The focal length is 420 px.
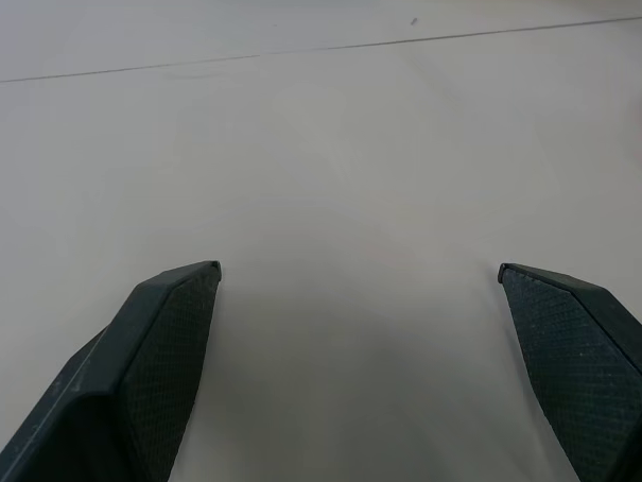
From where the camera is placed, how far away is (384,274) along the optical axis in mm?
112

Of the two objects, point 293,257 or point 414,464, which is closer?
point 414,464

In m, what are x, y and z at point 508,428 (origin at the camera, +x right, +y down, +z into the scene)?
(0.041, 0.041, 0.089)

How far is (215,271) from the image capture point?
3.61 inches

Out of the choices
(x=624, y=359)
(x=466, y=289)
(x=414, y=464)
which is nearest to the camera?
(x=624, y=359)

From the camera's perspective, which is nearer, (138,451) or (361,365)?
(138,451)

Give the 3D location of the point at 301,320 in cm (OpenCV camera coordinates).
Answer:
(-0.5, 1.9, 10.3)

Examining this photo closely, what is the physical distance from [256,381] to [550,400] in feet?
0.196

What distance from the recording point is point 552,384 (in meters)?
0.077

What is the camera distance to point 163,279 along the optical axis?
0.079 metres

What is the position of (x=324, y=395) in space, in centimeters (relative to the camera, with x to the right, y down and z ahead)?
(0.1, 3.4, 9.2)

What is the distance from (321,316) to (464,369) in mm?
36

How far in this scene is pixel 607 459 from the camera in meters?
0.061

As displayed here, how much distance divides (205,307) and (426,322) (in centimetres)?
5.3

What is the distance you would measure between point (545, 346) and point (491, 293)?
1.13 inches

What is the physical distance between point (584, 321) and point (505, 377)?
0.107ft

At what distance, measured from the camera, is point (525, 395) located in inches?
3.67

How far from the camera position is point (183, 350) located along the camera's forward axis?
0.251 feet

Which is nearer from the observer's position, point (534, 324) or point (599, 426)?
point (599, 426)

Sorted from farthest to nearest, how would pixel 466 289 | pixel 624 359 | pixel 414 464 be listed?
pixel 466 289 → pixel 414 464 → pixel 624 359

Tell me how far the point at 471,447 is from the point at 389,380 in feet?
0.070

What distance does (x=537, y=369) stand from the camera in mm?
83

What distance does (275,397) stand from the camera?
91 mm
